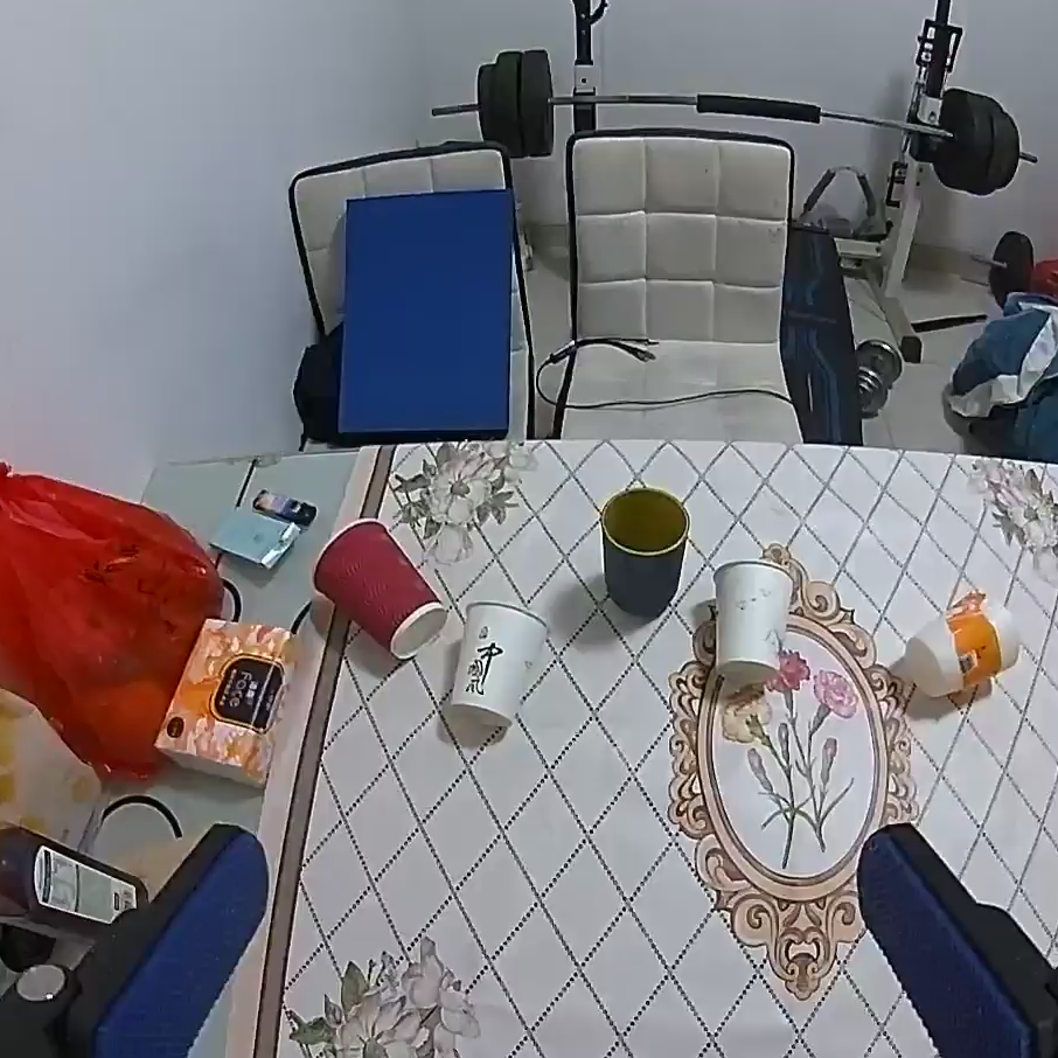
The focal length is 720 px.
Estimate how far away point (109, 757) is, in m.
0.56
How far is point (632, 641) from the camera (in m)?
0.64
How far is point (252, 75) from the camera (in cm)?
83.5
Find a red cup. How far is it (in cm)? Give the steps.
Pixel: (364, 576)
Opposite edges: (331, 538), (431, 639)
Size in the image = sqrt((431 - 331)**2 + (639 - 538)**2) = 142 px
Physical size ~ 12.7 cm
Distance = focal length * physical size / size in the image = 720 * 12.7 / 142 = 64.4 cm
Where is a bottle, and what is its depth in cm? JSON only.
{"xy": [27, 882], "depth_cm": 37.9}
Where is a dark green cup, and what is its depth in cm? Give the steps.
Pixel: (644, 523)
Opposite edges: (645, 488), (645, 617)
Size in the image = 617 - 488 = 129 px
Physical size ~ 11.4 cm
Distance = focal length * physical size / size in the image = 720 * 11.4 / 129 = 63.6 cm
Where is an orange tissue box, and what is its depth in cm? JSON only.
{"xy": [228, 697], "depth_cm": 57.0}
